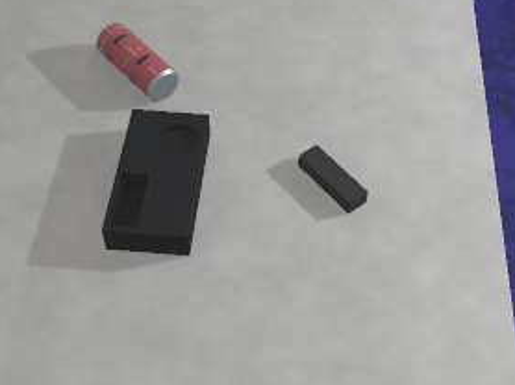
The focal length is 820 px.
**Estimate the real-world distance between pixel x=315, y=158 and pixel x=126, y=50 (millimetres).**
313

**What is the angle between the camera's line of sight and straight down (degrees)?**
37

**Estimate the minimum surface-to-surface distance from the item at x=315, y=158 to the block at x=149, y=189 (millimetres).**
124

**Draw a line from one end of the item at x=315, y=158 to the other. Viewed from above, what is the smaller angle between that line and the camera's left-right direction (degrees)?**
52

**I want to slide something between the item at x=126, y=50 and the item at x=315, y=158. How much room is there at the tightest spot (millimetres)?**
214

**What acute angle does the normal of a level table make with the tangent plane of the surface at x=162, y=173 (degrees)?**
90

